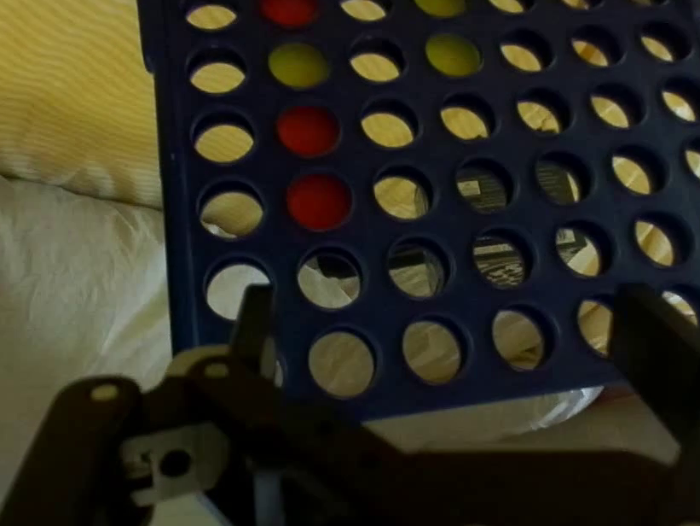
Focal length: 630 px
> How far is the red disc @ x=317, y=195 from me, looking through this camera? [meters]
0.244 meters.
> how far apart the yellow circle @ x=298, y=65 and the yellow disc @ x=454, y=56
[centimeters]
6.7 centimeters.
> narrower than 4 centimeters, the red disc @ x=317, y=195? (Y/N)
Y.
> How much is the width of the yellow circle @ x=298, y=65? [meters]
0.025 meters.
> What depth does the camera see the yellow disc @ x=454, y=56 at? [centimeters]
27.0 centimeters.
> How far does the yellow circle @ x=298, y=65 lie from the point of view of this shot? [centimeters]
26.1 centimeters.
